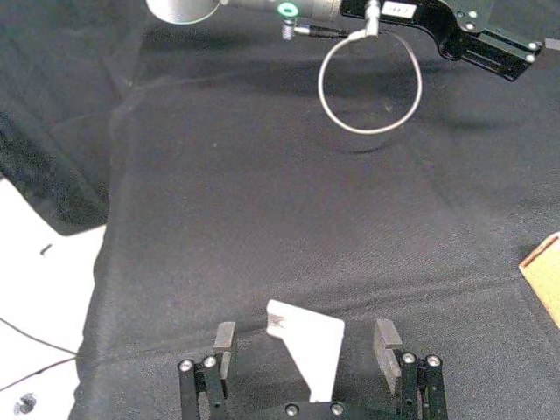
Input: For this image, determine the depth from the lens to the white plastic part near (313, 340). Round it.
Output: 7 inches
